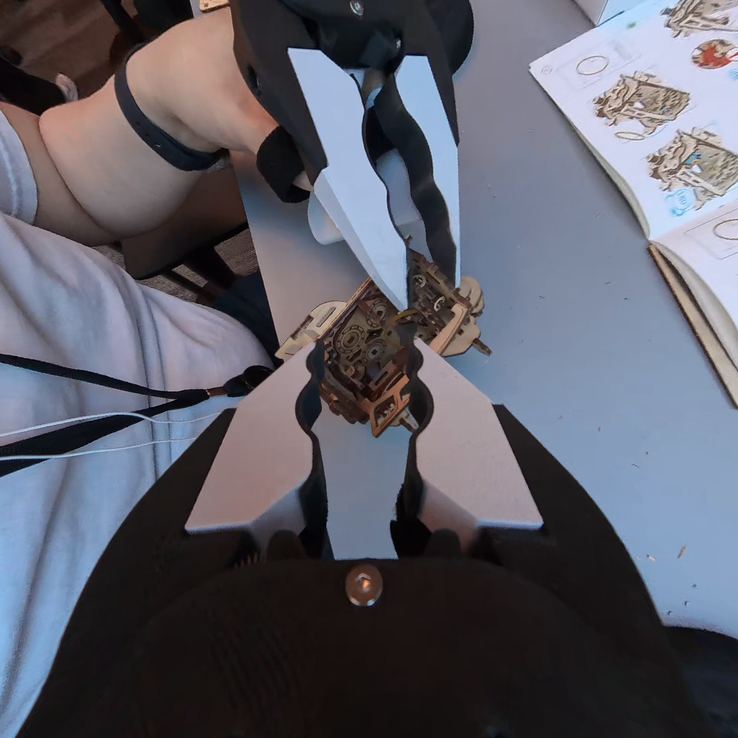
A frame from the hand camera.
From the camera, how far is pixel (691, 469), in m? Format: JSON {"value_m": 0.172}
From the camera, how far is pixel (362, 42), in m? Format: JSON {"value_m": 0.130}
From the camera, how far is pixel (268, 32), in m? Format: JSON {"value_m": 0.107}
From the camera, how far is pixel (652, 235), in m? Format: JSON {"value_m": 0.189}
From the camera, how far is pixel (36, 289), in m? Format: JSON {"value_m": 0.197}
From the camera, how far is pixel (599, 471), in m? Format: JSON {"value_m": 0.181}
